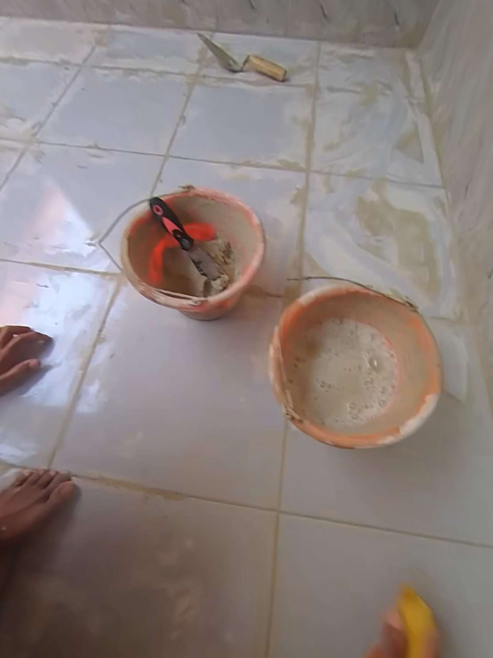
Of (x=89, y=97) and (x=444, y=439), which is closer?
(x=444, y=439)

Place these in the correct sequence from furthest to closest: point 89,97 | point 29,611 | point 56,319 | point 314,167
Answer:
point 89,97, point 314,167, point 56,319, point 29,611

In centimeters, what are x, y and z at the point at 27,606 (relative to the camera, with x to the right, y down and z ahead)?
(-31.1, 39.4, 39.1)

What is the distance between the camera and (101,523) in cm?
44.8

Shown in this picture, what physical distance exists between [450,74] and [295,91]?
438 millimetres

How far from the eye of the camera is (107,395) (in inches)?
20.68

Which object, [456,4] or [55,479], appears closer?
[55,479]

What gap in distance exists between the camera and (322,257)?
653mm

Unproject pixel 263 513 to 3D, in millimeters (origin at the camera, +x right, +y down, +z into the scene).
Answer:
(28, 303, 453)

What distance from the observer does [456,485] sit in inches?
17.86

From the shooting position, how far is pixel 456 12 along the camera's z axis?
0.77 m

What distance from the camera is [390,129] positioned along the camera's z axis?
0.80 meters

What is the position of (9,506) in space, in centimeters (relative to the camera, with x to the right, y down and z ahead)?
(-36.4, 27.3, 42.3)

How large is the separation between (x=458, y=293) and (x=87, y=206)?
0.94 meters

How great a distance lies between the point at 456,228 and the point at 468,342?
0.940 ft

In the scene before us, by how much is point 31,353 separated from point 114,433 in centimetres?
22.1

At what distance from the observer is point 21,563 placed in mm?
409

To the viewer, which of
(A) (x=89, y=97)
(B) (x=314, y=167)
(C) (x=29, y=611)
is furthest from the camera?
(A) (x=89, y=97)

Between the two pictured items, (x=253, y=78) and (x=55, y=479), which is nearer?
(x=55, y=479)

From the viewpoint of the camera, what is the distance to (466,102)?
72.3cm

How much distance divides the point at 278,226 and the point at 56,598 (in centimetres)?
79.2

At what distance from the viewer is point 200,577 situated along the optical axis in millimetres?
419

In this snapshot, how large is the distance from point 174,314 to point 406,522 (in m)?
0.55
